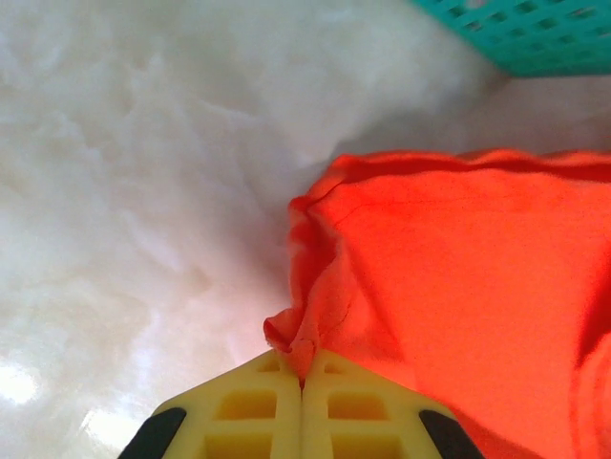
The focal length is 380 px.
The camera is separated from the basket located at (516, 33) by 148 mm.
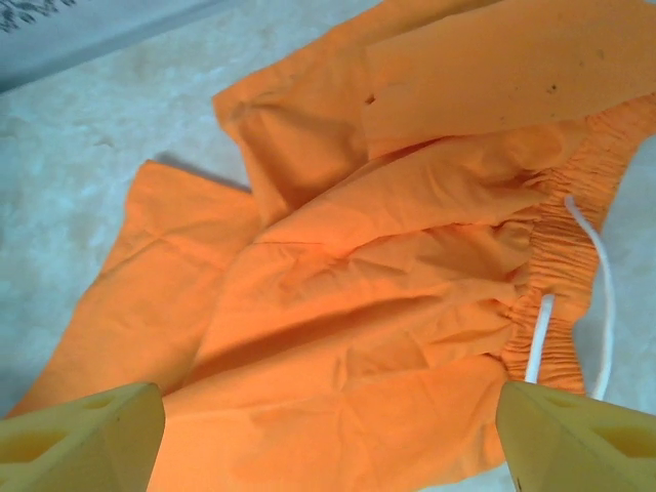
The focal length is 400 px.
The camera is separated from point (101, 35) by 473 mm.
